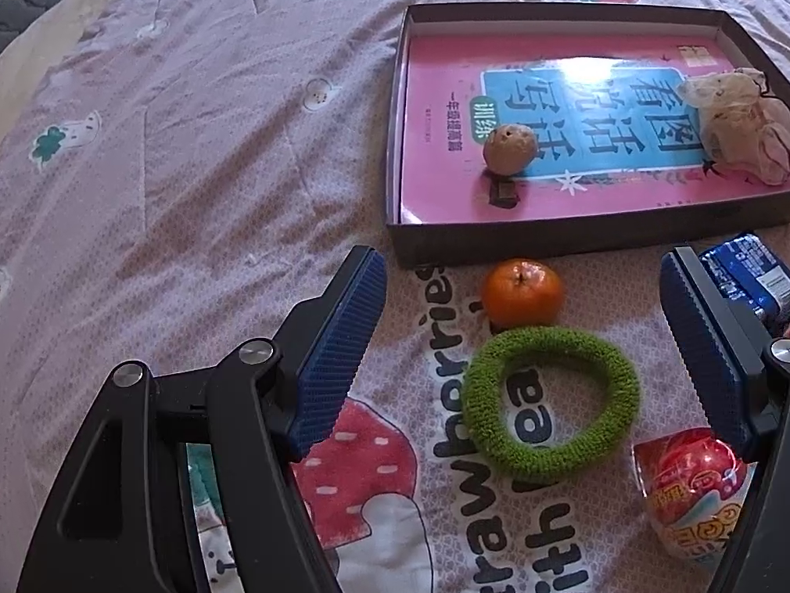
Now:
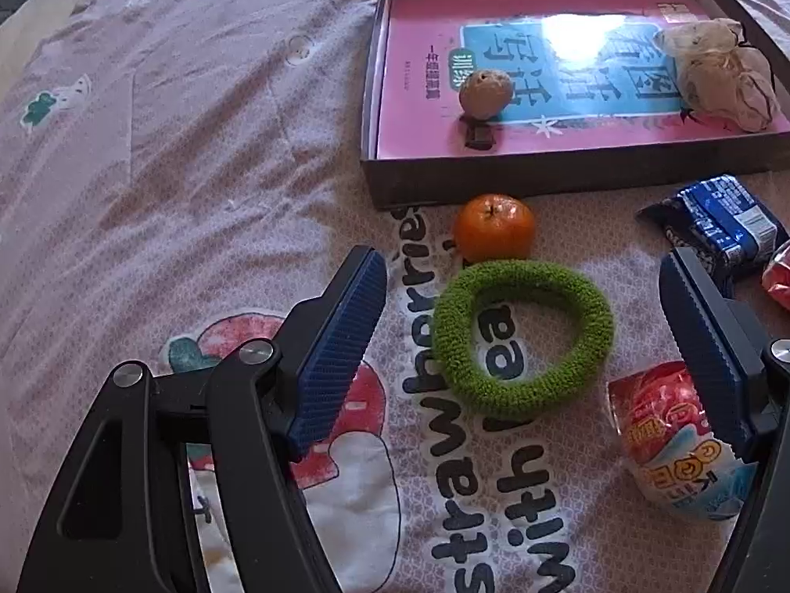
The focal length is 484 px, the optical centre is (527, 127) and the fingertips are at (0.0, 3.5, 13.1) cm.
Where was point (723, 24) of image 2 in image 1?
[746, 75]
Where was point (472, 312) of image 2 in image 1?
[502, 379]
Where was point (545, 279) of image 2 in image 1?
[574, 347]
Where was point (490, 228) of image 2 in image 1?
[518, 296]
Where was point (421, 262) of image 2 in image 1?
[448, 325]
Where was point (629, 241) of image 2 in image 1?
[653, 302]
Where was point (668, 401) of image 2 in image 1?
[693, 469]
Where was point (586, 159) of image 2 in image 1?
[612, 222]
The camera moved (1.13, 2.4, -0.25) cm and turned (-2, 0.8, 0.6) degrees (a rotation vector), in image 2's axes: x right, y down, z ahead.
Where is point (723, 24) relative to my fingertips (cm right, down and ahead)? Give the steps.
Match in image 1: (746, 75)
Lens distortion: too large to triangulate
Estimated depth ≈ 32.3 cm
Right of the camera ≈ 14.1 cm
Down from the camera ≈ -7.4 cm
Offset = (right, down, depth) - fingertips = (14.1, -7.4, 32.3) - (0.0, 3.5, 13.1) = (14.1, -10.9, 19.2) cm
Would the fingertips close on that exact spot? no
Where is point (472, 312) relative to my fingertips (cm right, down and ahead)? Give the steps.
Match in image 1: (502, 379)
Lens distortion: too large to triangulate
Estimated depth ≈ 19.7 cm
Right of the camera ≈ -2.4 cm
Down from the camera ≈ 8.0 cm
Offset = (right, down, depth) - fingertips = (-2.4, 8.0, 19.7) - (0.0, 3.5, 13.1) = (-2.4, 4.5, 6.6) cm
Would the fingertips close on that exact spot? no
